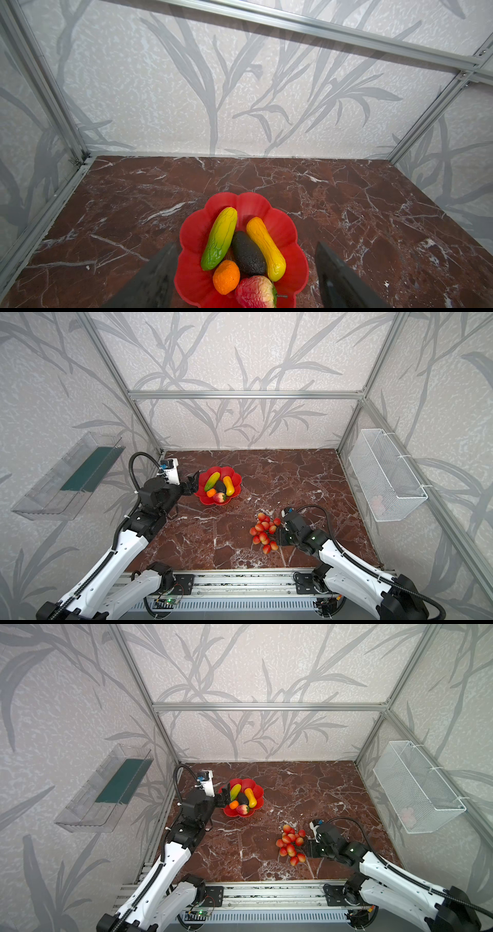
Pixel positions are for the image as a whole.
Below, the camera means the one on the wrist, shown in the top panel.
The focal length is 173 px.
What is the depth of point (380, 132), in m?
0.70
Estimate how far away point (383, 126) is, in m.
0.69
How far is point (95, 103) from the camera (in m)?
0.46
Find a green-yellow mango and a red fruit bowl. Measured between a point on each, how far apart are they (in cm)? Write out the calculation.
Green-yellow mango: pixel (220, 237), depth ≈ 34.5 cm
Red fruit bowl: pixel (192, 234), depth ≈ 35.4 cm
Offset in the image plane ≈ 5.9 cm
Depth offset = 35.4 − 34.5 = 0.9 cm
Total distance = √(offset in the image plane² + depth offset²) = √(5.9² + 0.9²) = 6.0 cm
